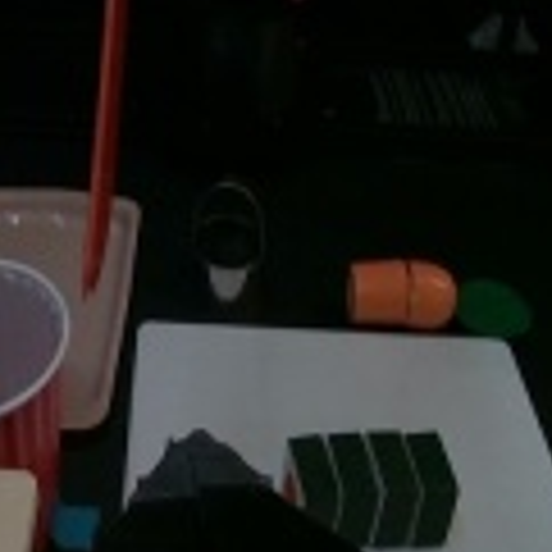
[request] Guess how far point column 116, row 476 is from the lens. Measure in millimetres. A rough figure will do.
[reply] 437
[request] Looking at this photo, would you say point column 367, row 262 is nearer to the camera than point column 536, row 148? Reply YES or NO.
[reply] YES.
[request] Depth to point column 161, row 184, please. Measure in millimetres. A rough figure will do.
[reply] 666
[request] What's the camera depth reading for point column 453, row 408 (millimetres)? A rough figure will do.
[reply] 513
